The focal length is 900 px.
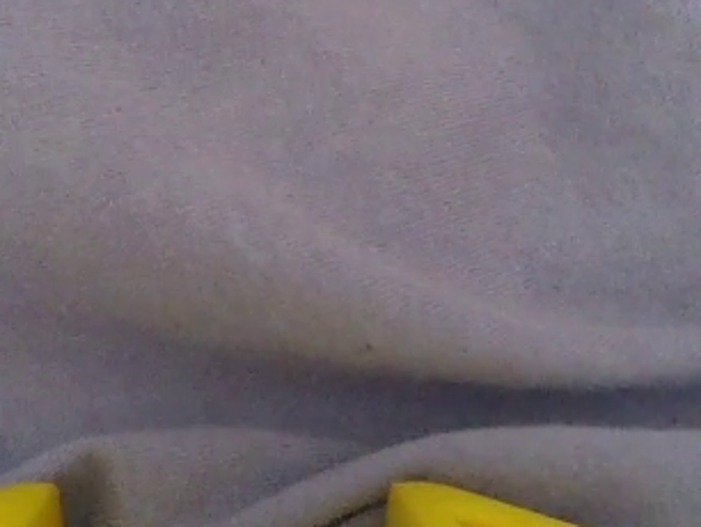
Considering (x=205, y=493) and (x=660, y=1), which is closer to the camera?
(x=205, y=493)

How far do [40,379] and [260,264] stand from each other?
0.087ft

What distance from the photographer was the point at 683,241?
0.11m

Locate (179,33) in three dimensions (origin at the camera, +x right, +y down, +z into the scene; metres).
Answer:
(-0.020, -0.027, 0.103)

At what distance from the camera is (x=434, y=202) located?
0.355 feet

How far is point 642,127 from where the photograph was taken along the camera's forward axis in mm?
116

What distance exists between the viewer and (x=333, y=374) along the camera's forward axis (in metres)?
0.10

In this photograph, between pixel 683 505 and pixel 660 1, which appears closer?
pixel 683 505

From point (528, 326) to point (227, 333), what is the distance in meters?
0.03

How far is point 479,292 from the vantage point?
0.11 m

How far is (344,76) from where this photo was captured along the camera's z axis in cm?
10.9

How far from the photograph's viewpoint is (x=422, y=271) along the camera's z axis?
104mm

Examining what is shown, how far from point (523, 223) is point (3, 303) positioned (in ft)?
0.20

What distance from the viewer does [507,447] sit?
0.310 feet

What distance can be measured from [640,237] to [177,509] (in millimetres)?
63

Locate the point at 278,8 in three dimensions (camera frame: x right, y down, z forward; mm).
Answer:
(-9, -31, 108)

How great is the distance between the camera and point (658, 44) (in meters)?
0.12

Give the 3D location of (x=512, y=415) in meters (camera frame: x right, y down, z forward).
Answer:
(0.017, 0.016, 0.104)
